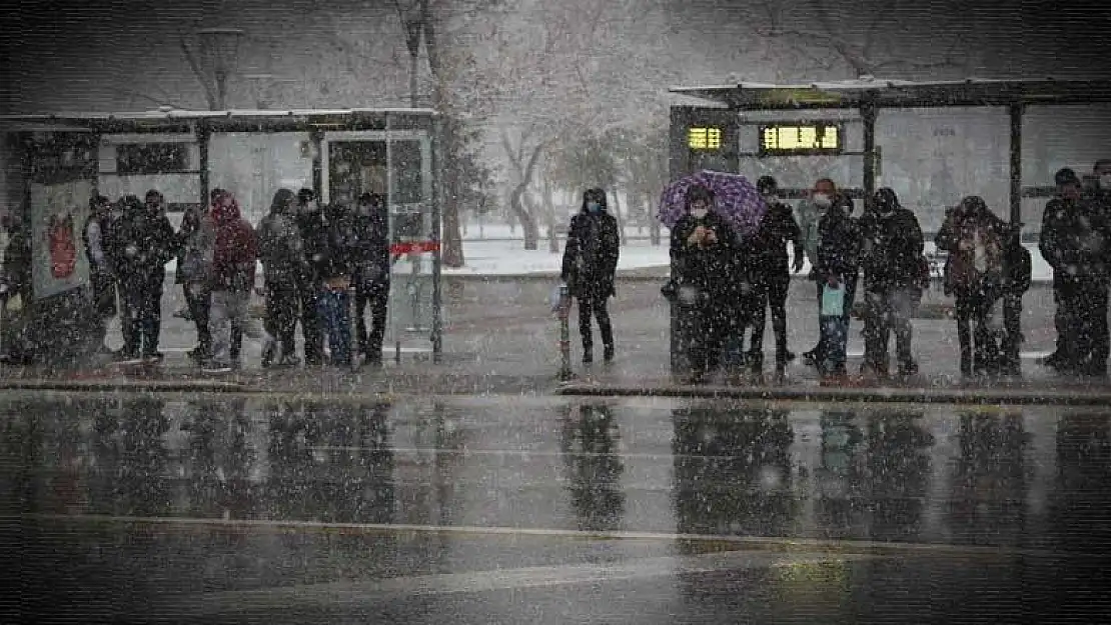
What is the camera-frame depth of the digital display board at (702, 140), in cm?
1828.1
